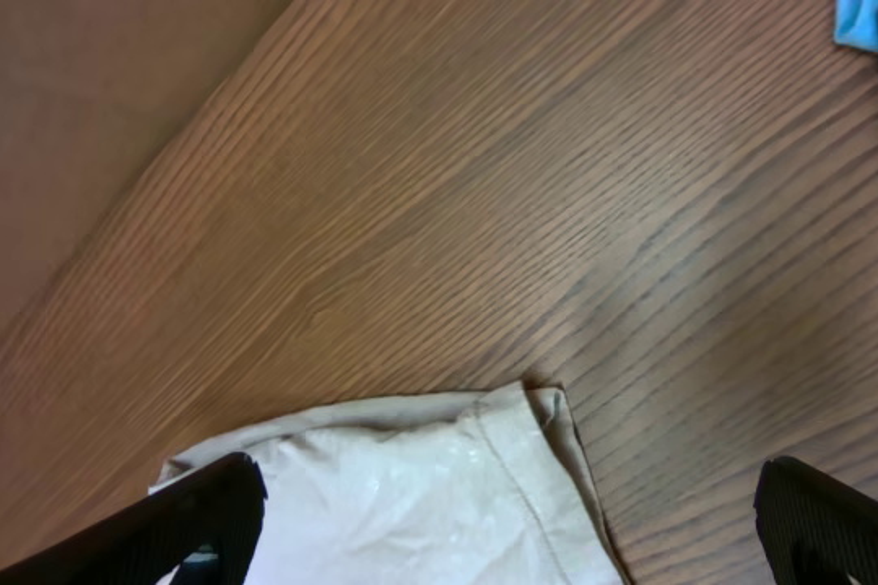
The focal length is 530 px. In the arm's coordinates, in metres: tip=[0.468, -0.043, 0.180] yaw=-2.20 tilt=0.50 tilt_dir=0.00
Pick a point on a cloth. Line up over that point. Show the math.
Cloth: at (428, 486)
Spot straight below the gripper: (621, 347)
Gap right in the image ≈ -0.110 m
Gap up in the image ≈ -0.087 m
Image right, in the arm's axes = (cos(yaw), sin(yaw)) = (cos(-2.20), sin(-2.20)) = (-0.589, -0.808)
Image up, in the arm's axes = (-sin(yaw), cos(yaw)) = (0.808, -0.589)
Move = gap right × image right + gap up × image up = -0.110 × (-0.589, -0.808) + (-0.087) × (0.808, -0.589) = (-0.006, 0.140) m
Goal = tip + move = (0.468, -0.043) + (-0.006, 0.140) = (0.462, 0.097) m
Distance to move = √((-0.006)² + 0.140²) = 0.140 m
Lined up already (within 0.02 m)? 0.140 ≥ 0.02, so no
